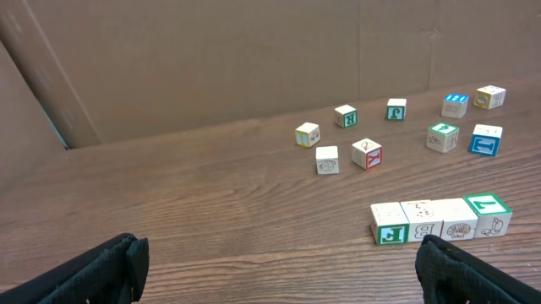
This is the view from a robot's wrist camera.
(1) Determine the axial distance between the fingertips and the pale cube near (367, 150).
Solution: 27.0 centimeters
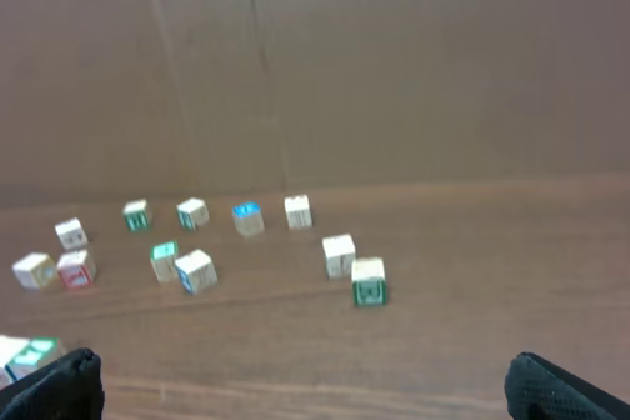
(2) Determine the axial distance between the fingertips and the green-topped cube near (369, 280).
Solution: 24.0 centimeters
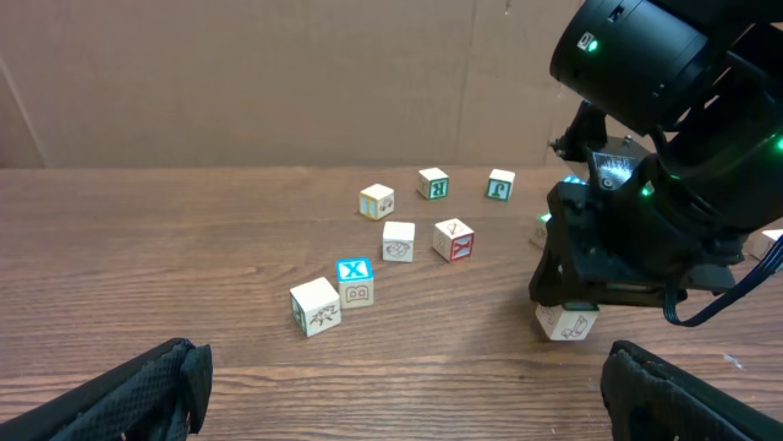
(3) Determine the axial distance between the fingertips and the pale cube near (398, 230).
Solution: 28.5 centimeters
